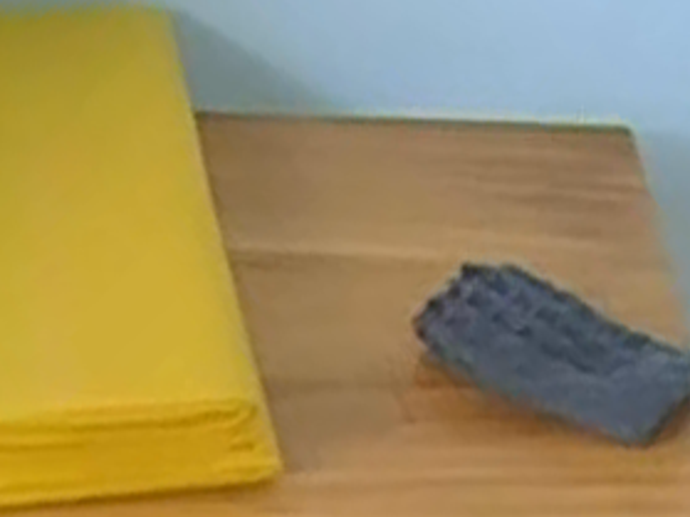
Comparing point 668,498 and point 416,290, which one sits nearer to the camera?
point 668,498

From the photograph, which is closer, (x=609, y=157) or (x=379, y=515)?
(x=379, y=515)

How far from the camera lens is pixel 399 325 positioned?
2.288 feet

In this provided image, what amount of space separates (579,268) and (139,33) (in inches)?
9.28

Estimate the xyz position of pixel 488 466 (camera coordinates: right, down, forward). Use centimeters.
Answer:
(5.2, 7.6, 63.8)

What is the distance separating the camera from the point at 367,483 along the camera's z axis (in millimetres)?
631

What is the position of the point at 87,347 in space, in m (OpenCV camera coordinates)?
(-0.091, 0.032, 0.630)

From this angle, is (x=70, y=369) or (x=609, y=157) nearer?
(x=70, y=369)

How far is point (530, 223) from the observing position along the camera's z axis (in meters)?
0.77

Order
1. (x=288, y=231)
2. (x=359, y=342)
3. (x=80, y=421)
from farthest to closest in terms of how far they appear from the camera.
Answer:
(x=288, y=231)
(x=359, y=342)
(x=80, y=421)

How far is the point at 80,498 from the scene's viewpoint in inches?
23.80

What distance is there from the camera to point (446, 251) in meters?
0.75

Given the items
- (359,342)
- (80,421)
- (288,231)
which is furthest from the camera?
(288,231)

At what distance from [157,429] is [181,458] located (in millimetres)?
16

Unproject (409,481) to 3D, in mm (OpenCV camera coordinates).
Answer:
(23, 80, 633)

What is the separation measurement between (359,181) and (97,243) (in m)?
0.16

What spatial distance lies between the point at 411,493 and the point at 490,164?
23.7 cm

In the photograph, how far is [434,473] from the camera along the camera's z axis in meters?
0.64

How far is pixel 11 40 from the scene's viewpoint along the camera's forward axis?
82.1 cm

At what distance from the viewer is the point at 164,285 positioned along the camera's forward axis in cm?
68.4

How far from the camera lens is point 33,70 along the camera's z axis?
0.80 m

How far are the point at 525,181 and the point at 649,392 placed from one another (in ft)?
0.59

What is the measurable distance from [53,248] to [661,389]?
234 mm
